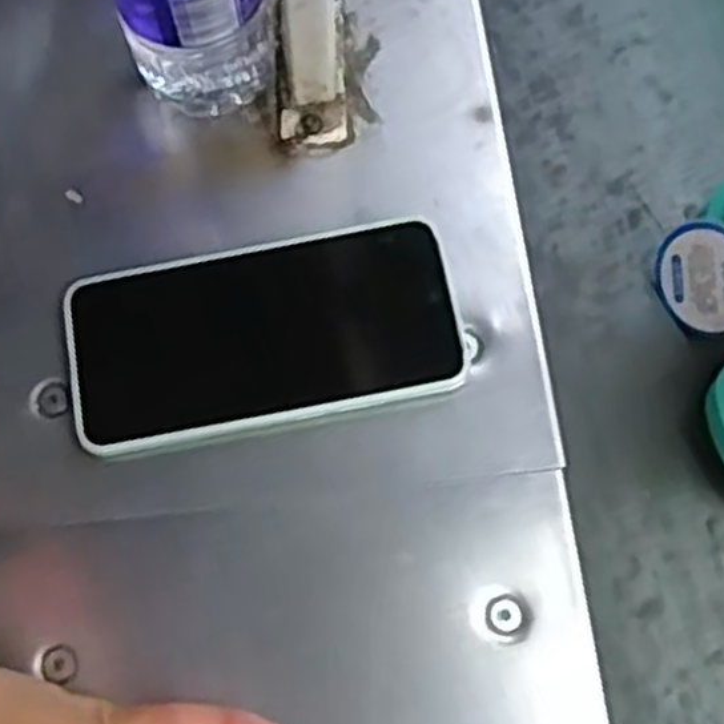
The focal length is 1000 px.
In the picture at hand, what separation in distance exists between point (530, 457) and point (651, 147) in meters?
0.166

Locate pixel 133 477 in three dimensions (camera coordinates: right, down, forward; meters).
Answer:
(-0.094, 0.047, 0.410)

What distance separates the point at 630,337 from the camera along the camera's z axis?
448 millimetres

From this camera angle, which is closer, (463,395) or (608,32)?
(463,395)

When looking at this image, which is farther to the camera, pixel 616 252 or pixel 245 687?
pixel 616 252

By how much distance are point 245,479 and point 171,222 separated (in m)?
0.116

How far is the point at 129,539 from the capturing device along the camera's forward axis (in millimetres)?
404

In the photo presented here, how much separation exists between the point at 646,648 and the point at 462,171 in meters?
0.212

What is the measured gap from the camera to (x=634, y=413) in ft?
1.440

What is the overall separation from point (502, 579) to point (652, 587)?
0.064m

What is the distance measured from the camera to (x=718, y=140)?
0.468 meters

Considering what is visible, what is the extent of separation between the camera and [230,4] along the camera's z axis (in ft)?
1.221

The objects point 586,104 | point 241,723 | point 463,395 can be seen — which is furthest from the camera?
point 586,104

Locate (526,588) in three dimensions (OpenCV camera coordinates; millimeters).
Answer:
(63, 88, 400)

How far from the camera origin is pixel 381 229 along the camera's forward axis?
0.426m

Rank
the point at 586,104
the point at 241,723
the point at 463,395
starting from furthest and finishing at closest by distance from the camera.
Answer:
the point at 586,104, the point at 463,395, the point at 241,723

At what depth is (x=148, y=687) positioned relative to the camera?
392 millimetres

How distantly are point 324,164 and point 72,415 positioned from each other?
15.4 centimetres

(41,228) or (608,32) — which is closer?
(41,228)

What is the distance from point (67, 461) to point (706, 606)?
265mm

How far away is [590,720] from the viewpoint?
390 mm

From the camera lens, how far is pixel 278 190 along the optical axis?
17.26 inches

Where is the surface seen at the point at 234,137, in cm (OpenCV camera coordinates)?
(-5.8, -10.2, 44.6)
